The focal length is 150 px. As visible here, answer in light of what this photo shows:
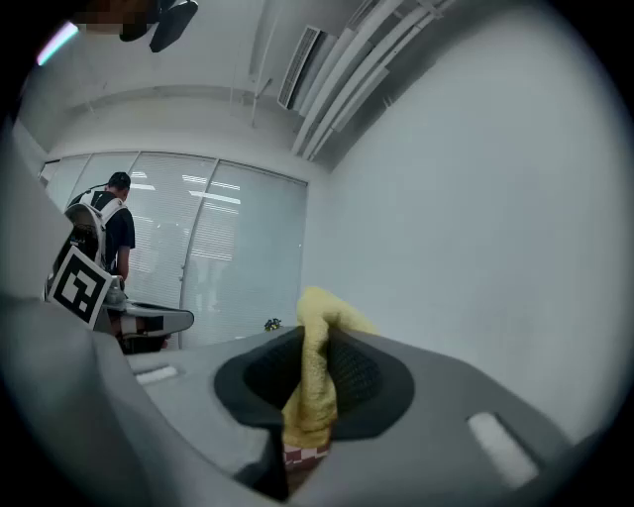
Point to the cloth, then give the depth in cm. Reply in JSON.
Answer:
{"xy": [309, 391], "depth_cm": 8.4}

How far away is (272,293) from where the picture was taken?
1.35 metres

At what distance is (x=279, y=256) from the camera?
1.45 m

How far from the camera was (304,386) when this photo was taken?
8.6 centimetres

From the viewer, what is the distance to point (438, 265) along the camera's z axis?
59.3 cm

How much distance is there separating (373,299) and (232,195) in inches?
62.28

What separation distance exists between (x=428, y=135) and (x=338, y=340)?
1187 millimetres

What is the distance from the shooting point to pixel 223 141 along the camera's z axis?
53.01 inches

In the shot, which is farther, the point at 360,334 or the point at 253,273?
the point at 253,273

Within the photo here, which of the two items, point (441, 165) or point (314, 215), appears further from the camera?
point (314, 215)

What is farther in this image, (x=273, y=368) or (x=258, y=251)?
(x=258, y=251)

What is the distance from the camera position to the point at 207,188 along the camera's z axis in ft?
4.05

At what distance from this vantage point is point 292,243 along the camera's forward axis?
1.54 meters

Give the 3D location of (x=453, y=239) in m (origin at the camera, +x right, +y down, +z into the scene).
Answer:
(0.612, -0.062, 0.543)

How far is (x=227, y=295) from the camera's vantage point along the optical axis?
3.823ft

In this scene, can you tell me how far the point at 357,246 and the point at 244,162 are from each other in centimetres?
150.0

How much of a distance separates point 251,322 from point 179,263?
2.697 feet

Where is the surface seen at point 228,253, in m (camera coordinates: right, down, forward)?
(-0.820, 0.012, 1.235)
